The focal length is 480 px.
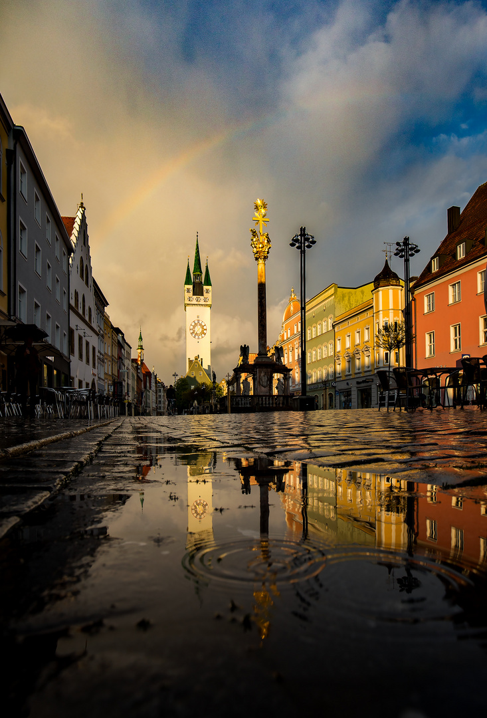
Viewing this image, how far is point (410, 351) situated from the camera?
22.0 m

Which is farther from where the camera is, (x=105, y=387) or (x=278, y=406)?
(x=105, y=387)

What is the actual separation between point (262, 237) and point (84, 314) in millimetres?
13416

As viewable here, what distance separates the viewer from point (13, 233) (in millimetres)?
16562

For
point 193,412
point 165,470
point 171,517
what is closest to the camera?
point 171,517

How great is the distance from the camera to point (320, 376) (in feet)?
182

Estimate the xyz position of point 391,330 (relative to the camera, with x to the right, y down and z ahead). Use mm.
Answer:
(10452, -1992, 33688)

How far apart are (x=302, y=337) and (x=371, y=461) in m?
19.4

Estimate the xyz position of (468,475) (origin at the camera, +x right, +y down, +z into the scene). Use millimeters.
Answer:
(1062, 551, 2258)

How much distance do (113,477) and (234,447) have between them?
2.03m

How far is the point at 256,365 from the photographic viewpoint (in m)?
28.7

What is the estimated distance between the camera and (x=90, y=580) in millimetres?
876

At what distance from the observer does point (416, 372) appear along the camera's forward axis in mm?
12695

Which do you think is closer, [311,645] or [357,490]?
[311,645]

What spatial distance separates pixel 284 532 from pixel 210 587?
1.47 ft

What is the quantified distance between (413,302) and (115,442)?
33741 millimetres

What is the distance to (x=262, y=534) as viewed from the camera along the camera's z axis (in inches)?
48.3

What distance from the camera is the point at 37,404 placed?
46.2 feet

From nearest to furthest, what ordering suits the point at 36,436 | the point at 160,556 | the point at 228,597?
the point at 228,597, the point at 160,556, the point at 36,436

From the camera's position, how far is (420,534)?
3.99 ft

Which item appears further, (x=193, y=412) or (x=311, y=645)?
(x=193, y=412)

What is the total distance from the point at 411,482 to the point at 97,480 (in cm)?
146

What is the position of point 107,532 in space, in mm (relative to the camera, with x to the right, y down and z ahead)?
(-357, 456, 1253)
